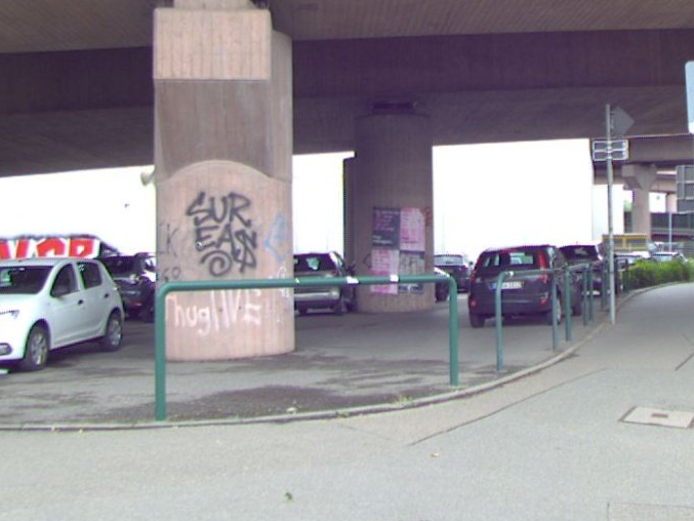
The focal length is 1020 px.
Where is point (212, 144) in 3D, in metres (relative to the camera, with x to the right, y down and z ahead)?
(-1.80, -1.53, 13.91)

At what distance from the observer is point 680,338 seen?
1406 centimetres

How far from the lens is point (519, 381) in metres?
9.76

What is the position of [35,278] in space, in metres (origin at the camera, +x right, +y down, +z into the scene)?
(-5.09, 0.27, 17.15)

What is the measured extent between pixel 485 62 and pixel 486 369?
15.0 metres

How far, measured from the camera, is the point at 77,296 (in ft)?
51.1

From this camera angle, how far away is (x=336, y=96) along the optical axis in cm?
2454

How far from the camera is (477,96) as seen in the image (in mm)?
25720

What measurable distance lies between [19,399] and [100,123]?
17.4 metres

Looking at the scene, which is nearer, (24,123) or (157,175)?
(157,175)

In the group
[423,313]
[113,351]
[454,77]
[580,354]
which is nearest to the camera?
[580,354]

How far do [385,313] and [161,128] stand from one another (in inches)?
431

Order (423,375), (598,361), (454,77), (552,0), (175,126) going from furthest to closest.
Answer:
(454,77) > (552,0) > (175,126) > (598,361) > (423,375)

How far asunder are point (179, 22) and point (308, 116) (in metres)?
13.9

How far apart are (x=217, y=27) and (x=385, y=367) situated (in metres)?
4.84

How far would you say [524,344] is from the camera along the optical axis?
560 inches

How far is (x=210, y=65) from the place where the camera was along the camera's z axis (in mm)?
13169

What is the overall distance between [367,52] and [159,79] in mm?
11837

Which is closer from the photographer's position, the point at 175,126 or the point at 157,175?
the point at 175,126

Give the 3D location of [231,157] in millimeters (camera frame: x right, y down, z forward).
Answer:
(-1574, -1375, 14093)

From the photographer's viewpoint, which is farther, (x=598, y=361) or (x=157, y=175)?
(x=157, y=175)

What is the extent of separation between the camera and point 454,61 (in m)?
24.5

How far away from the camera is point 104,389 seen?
1026cm
